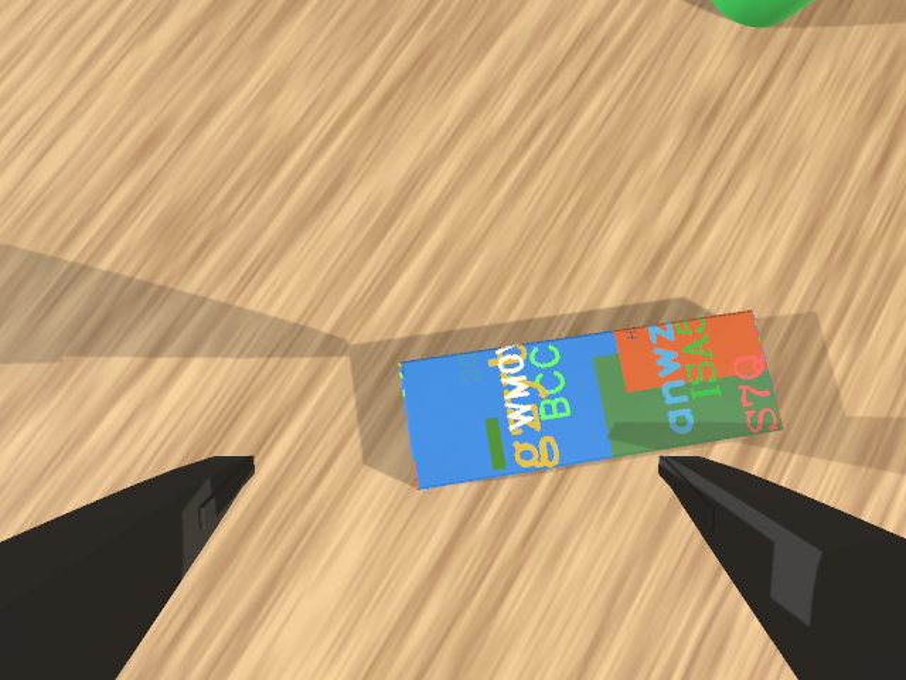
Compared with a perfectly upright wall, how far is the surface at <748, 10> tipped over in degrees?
14 deg
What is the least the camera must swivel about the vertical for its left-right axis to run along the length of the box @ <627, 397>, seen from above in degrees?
9 deg
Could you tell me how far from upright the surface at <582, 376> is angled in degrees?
90 deg
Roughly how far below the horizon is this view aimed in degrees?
78 deg
